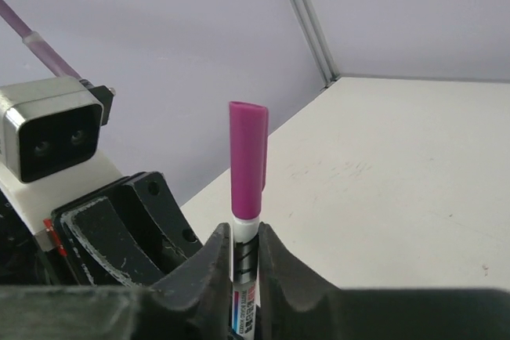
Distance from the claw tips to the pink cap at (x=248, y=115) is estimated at 62 mm.
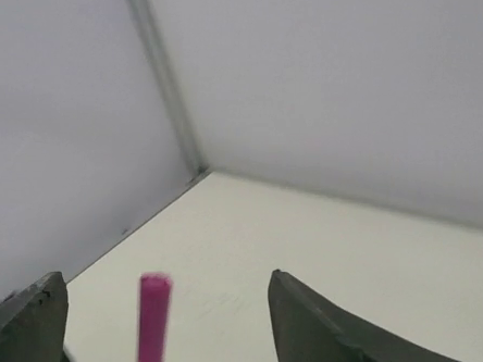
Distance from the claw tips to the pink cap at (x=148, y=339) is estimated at 39 mm.
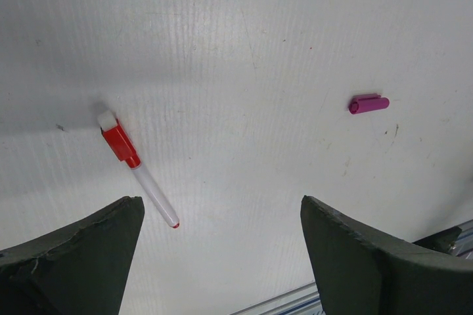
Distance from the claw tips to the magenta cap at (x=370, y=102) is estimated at 188 mm.
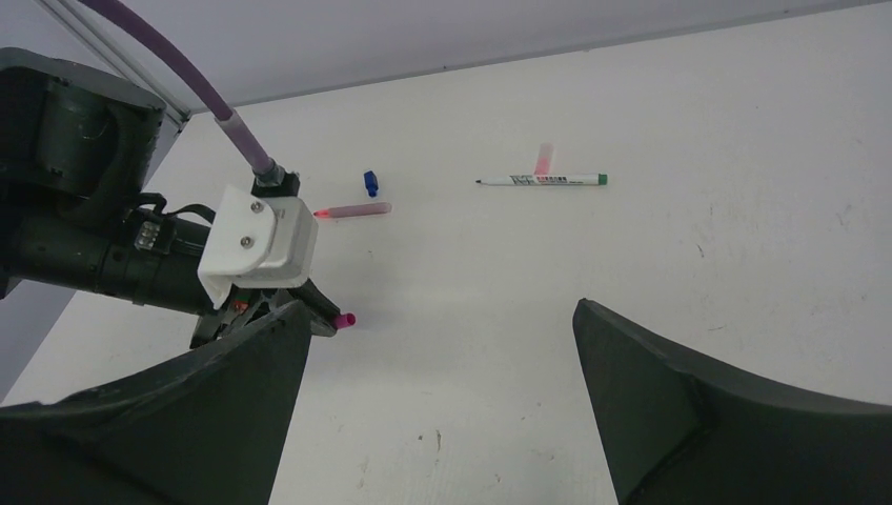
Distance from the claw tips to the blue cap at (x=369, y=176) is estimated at 417 mm.
